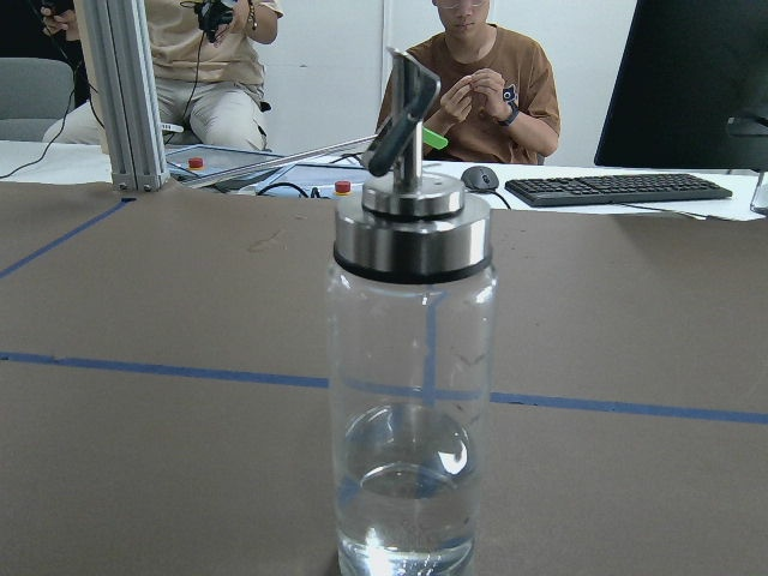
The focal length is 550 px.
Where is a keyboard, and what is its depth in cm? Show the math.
Location: (625, 189)
Edge pixels: (513, 193), (717, 185)
Size in pixels = sqrt((717 - 513)^2 + (193 - 185)^2) = 204 px
Real size: about 42.4 cm
Depth = focal length * real size / size in pixels = 550 * 42.4 / 204 = 114.3 cm
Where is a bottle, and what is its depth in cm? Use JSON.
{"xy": [412, 276], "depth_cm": 16.3}
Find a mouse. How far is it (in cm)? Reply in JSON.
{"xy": [478, 179], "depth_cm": 114.7}
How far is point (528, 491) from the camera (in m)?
0.290
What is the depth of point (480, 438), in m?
0.203
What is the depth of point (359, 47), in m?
2.407
